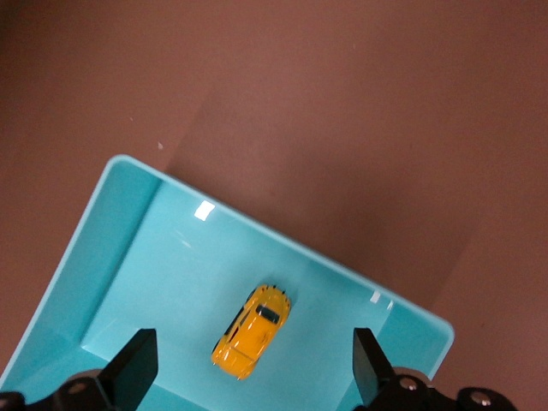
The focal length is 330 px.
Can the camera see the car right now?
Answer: yes
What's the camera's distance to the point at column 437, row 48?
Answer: 341 mm
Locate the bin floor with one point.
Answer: column 128, row 256
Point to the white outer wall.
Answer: no white outer wall in view
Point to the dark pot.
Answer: not in this picture
